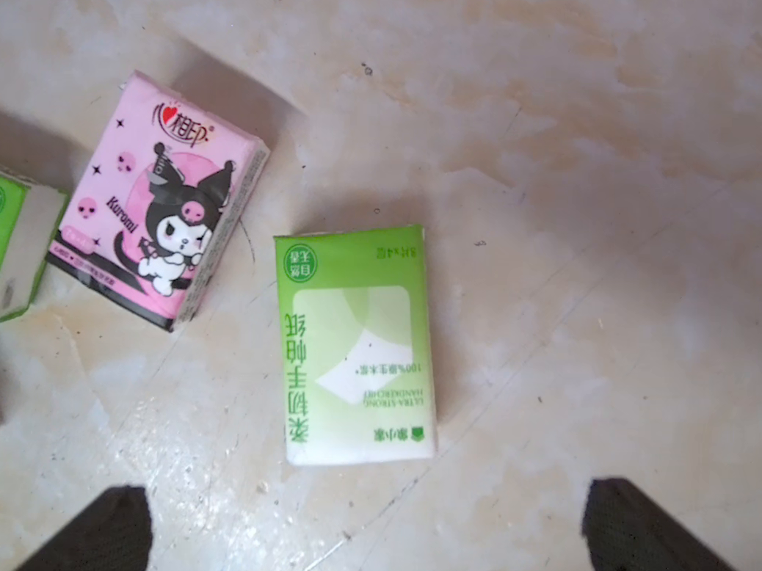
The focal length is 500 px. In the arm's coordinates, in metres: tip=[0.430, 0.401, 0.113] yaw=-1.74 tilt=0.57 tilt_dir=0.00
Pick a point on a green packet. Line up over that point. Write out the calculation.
Green packet: at (359, 384)
Where the gripper would land: (383, 431)
Gap right in the picture ≈ -0.008 m
Gap up in the picture ≈ 0.014 m
Picture right, in the arm's axes = (cos(yaw), sin(yaw)) = (cos(-1.74), sin(-1.74)) = (-0.168, -0.986)
Picture up, in the arm's axes = (-sin(yaw), cos(yaw)) = (0.986, -0.168)
Move = gap right × picture right + gap up × picture up = -0.008 × (-0.168, -0.986) + 0.014 × (0.986, -0.168) = (0.015, 0.006) m
Goal = tip + move = (0.430, 0.401) + (0.015, 0.006) = (0.445, 0.407) m
Distance to move = √(0.015² + 0.006²) = 0.016 m
Lined up already (within 0.02 m)? 0.016 < 0.02, so yes
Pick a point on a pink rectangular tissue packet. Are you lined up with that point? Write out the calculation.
Pink rectangular tissue packet: at (158, 201)
Where the gripper would land: (383, 431)
Gap right in the picture ≈ -0.078 m
Gap up in the picture ≈ 0.072 m
Picture right, in the arm's axes = (cos(yaw), sin(yaw)) = (cos(-1.74), sin(-1.74)) = (-0.168, -0.986)
Picture up, in the arm's axes = (-sin(yaw), cos(yaw)) = (0.986, -0.168)
Move = gap right × picture right + gap up × picture up = -0.078 × (-0.168, -0.986) + 0.072 × (0.986, -0.168) = (0.084, 0.065) m
Goal = tip + move = (0.430, 0.401) + (0.084, 0.065) = (0.514, 0.466) m
Distance to move = √(0.084² + 0.065²) = 0.106 m
Lined up (within 0.02 m)? 0.106 ≥ 0.02, so no
